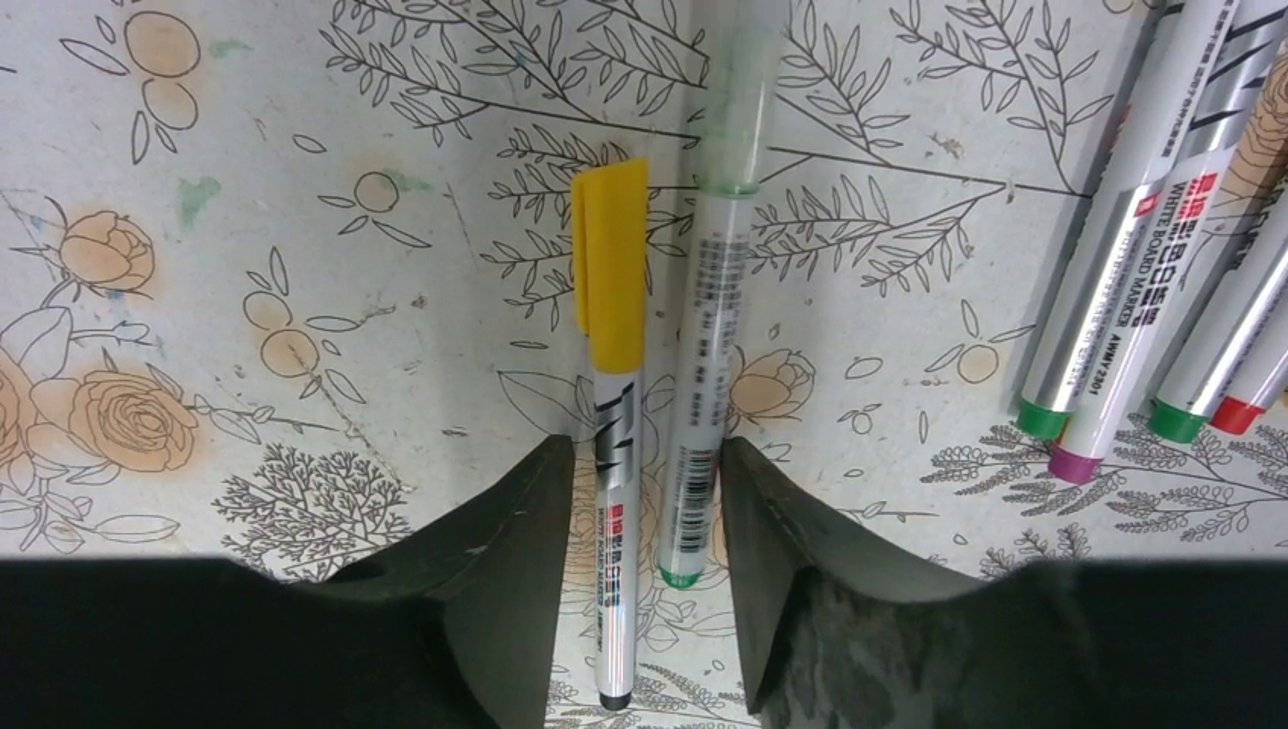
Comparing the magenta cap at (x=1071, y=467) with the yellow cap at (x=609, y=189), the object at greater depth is the magenta cap.
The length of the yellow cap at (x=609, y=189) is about 4cm.
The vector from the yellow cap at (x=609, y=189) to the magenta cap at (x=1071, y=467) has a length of 12cm.
